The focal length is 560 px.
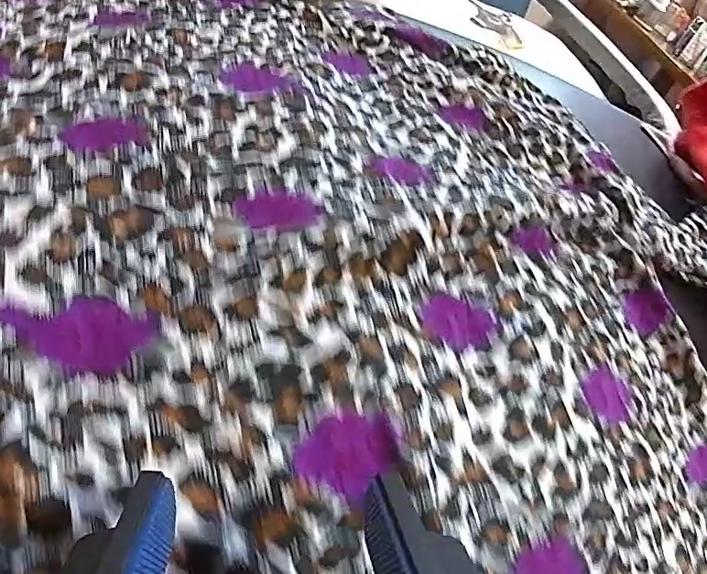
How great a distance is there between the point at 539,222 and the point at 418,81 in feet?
0.422

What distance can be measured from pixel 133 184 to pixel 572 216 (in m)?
0.241

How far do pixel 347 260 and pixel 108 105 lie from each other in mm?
131

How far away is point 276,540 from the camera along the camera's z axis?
0.489 ft

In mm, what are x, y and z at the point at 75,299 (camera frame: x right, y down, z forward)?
(-90, 3, 168)

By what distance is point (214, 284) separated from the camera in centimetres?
19.4

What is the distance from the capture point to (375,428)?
18.4cm

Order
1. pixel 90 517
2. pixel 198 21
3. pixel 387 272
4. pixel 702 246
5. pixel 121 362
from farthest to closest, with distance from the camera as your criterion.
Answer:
pixel 702 246
pixel 198 21
pixel 387 272
pixel 121 362
pixel 90 517

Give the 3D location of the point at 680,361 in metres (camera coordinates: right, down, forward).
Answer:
(0.186, 0.037, 0.278)

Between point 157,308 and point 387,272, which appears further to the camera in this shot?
point 387,272

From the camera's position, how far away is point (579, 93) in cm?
54.4

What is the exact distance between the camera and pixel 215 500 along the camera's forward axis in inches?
5.87

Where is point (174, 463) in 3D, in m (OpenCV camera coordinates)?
(-0.050, 0.050, 0.150)

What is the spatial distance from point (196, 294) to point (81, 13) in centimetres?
20.6

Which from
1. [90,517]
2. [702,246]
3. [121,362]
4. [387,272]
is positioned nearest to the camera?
[90,517]

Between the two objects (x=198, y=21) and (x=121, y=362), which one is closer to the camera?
(x=121, y=362)

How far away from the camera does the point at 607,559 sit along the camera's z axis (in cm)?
18.8

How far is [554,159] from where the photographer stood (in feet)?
1.166

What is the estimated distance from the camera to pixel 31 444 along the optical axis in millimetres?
135

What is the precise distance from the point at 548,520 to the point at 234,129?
214 millimetres

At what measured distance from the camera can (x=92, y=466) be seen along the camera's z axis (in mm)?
139

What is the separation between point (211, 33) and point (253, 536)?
273mm

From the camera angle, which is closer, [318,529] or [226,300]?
[318,529]
